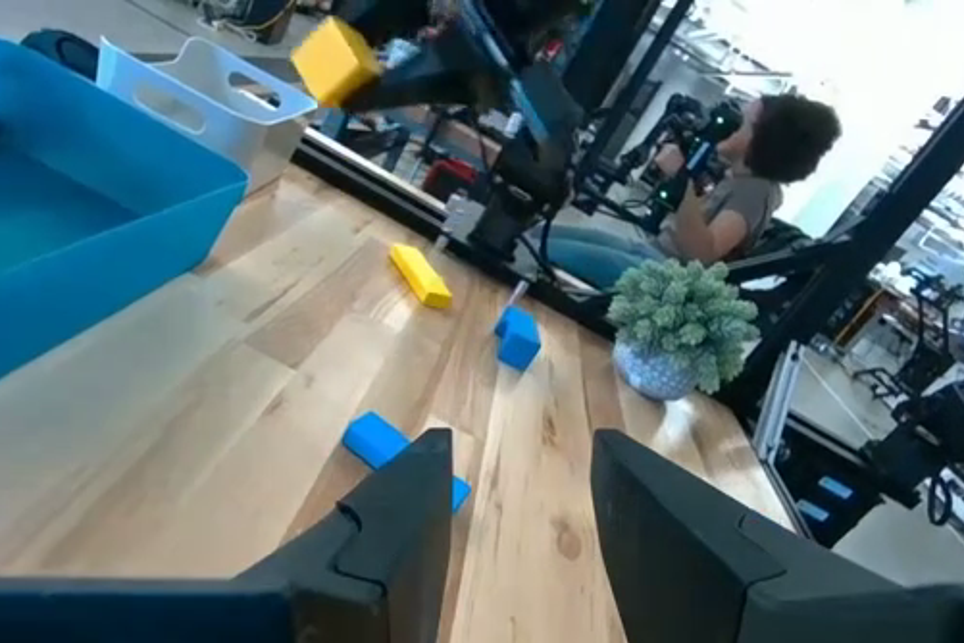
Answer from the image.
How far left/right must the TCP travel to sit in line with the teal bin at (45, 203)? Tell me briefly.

It comes to 28.6 cm to the left.

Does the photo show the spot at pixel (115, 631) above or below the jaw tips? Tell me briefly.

The spot at pixel (115, 631) appears below the jaw tips in the photo.

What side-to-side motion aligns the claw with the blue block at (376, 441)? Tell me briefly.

Roughly 6.7 cm to the left.

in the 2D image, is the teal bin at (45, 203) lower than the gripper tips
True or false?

False.

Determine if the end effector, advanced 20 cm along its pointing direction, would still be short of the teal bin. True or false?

true

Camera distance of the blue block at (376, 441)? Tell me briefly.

About 35.0 cm.

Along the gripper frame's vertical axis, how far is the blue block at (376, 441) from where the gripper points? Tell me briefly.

It's 11.1 cm down in the gripper's frame.

